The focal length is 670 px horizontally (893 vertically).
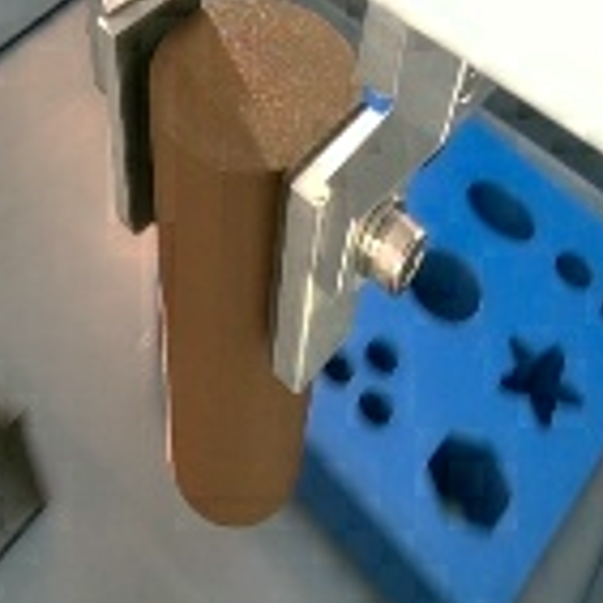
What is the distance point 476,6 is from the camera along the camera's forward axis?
0.255 ft

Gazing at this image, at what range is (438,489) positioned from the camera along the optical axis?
15.61 inches

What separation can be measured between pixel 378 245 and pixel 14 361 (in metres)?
0.349

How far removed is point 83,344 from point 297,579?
0.175 m

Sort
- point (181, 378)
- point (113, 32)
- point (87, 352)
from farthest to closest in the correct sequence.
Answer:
point (87, 352), point (181, 378), point (113, 32)

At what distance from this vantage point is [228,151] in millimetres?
114

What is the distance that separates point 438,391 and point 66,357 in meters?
0.225

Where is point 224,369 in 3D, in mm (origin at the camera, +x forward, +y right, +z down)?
(142, -17, 11)

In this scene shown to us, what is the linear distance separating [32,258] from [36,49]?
172mm

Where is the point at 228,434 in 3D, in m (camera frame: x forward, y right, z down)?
(0.155, -0.017, 0.023)

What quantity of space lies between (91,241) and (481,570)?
29.4cm

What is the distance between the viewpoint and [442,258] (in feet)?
1.413

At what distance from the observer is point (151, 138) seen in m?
0.124

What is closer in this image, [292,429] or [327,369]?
[292,429]

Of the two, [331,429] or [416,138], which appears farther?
[331,429]

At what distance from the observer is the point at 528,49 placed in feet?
0.250

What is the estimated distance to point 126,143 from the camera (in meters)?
0.133

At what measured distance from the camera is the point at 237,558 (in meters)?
0.363

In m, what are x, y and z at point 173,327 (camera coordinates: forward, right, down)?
(0.142, -0.028, 0.004)

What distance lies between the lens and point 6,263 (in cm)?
43.5

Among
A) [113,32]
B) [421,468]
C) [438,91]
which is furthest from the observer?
[421,468]

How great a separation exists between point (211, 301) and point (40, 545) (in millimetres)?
270

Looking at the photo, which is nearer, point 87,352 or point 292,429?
point 292,429
